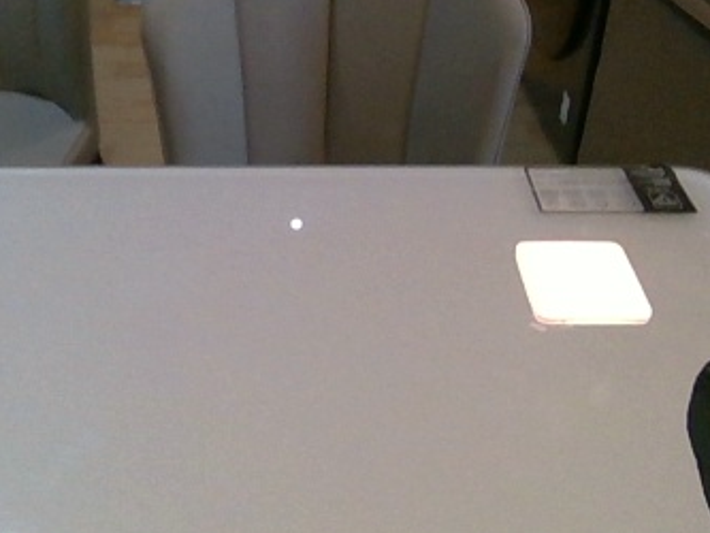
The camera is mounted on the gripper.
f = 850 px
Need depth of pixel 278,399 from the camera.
Approx. 23.2 inches
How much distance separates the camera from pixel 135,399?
Approx. 22.9 inches
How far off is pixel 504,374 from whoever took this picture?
Approx. 24.5 inches
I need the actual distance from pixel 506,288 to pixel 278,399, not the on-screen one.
Approx. 8.6 inches
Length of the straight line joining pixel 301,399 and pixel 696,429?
Approx. 19.5 inches
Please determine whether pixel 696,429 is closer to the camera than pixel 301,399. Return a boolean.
True
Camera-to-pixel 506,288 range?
Approx. 27.5 inches
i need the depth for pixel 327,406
Approx. 23.1 inches
